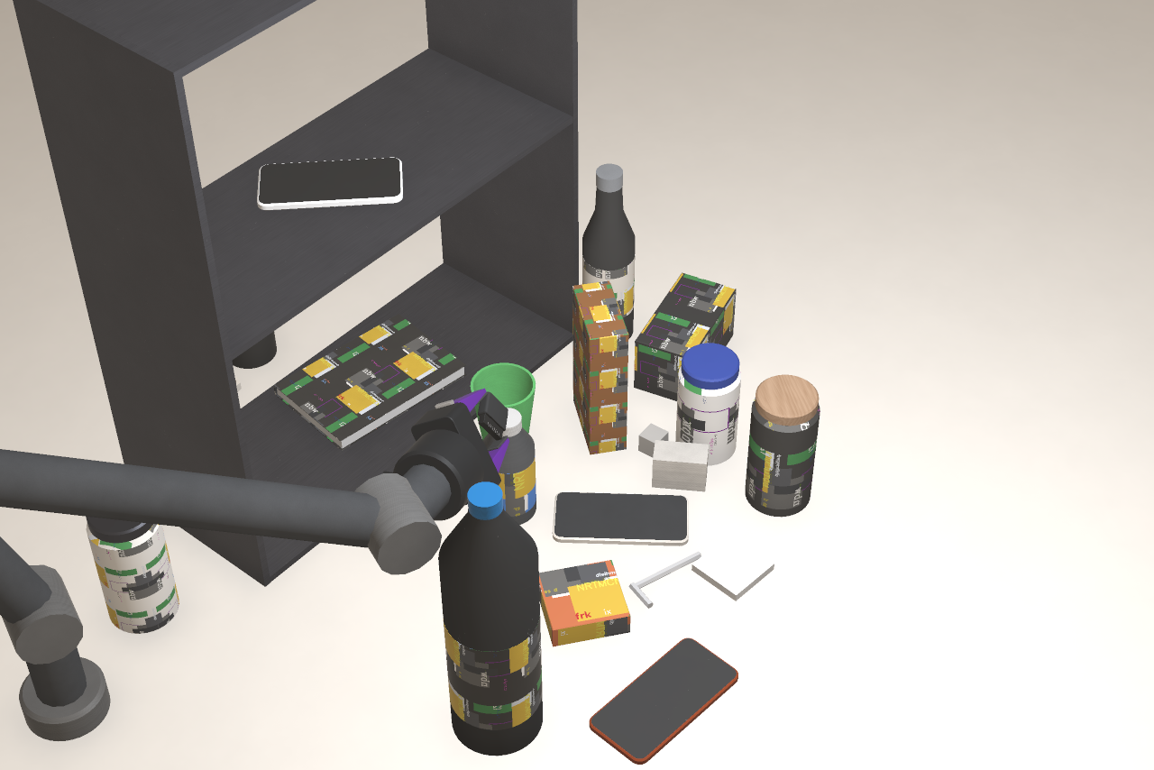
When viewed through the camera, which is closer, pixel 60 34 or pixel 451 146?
pixel 60 34

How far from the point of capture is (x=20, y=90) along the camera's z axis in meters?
2.593

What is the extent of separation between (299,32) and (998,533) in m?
1.295

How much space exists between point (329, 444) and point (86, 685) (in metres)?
0.407

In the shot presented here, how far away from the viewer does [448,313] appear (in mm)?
2230

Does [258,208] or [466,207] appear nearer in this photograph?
[258,208]

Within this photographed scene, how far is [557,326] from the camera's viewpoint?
87.05 inches

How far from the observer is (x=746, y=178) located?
2437 mm

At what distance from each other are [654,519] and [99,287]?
0.618 m

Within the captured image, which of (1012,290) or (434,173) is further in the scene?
(1012,290)

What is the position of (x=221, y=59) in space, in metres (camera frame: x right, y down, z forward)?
(-0.503, -0.459, 2.647)

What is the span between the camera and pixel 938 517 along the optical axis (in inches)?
78.52

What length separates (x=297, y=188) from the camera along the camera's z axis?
188.6 centimetres

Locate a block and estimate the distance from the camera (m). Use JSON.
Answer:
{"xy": [680, 465], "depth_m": 2.001}

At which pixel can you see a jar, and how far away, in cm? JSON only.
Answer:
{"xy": [782, 445], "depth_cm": 191.6}

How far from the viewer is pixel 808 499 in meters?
1.996

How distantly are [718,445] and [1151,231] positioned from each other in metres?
0.704

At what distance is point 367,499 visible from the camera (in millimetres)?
1641

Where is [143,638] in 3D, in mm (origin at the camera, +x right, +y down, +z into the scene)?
(-434, 254, 1877)
